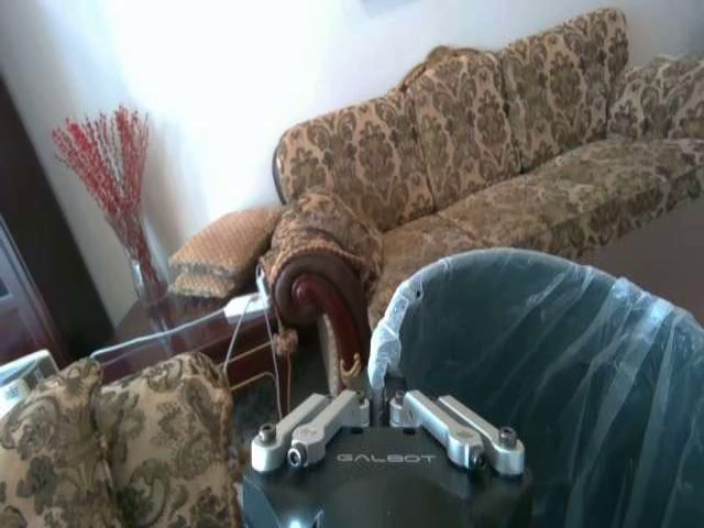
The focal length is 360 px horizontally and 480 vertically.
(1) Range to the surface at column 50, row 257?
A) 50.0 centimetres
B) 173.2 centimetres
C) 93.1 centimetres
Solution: B
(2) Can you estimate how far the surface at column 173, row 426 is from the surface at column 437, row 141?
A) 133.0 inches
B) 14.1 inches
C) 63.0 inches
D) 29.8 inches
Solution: C
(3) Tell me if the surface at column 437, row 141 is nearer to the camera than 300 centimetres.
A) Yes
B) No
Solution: A
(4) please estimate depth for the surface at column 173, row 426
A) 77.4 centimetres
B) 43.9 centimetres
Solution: A
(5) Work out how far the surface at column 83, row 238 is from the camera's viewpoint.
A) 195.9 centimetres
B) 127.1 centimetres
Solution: A
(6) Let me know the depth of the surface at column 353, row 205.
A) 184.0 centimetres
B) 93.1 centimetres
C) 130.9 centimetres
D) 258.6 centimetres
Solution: A
